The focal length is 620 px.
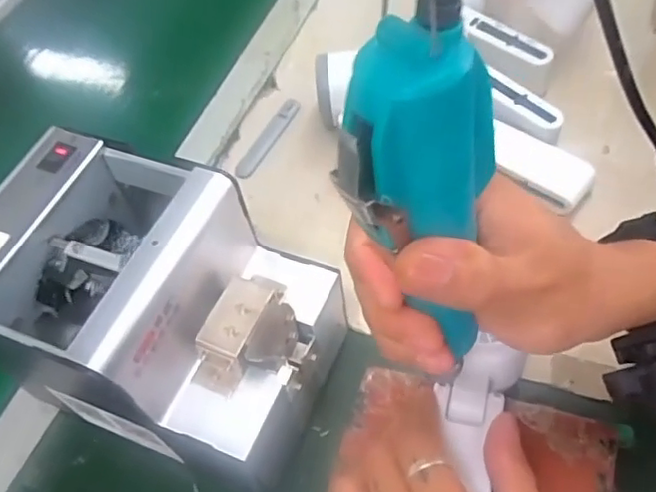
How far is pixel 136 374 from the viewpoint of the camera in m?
0.293

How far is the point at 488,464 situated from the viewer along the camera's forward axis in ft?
0.980

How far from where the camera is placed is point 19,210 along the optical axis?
0.330m

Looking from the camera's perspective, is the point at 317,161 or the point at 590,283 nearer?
the point at 590,283

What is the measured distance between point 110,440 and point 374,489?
20.0 centimetres

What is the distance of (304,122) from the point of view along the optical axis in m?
0.547

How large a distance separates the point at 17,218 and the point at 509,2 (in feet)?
1.389

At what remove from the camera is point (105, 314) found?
289mm

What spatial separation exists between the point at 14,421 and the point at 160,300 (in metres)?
0.193

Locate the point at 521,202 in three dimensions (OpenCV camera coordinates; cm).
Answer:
(7.5, -1.7, 24.0)

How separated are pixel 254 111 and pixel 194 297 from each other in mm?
251

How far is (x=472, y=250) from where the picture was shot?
0.211m

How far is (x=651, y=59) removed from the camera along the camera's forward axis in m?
0.542

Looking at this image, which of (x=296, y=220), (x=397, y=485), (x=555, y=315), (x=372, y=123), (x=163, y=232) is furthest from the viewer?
(x=296, y=220)

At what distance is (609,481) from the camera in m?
0.313

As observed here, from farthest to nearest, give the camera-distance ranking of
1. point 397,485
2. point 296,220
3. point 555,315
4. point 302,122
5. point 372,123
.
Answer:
1. point 302,122
2. point 296,220
3. point 397,485
4. point 555,315
5. point 372,123

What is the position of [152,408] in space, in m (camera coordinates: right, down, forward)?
(-0.092, 0.085, 0.319)

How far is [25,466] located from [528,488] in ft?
1.019

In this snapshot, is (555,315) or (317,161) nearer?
(555,315)

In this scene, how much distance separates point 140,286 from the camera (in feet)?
0.976

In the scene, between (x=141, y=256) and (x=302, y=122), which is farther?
(x=302, y=122)

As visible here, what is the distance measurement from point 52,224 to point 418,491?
9.42 inches

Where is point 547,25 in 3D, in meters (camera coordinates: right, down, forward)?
(0.180, -0.179, 0.517)
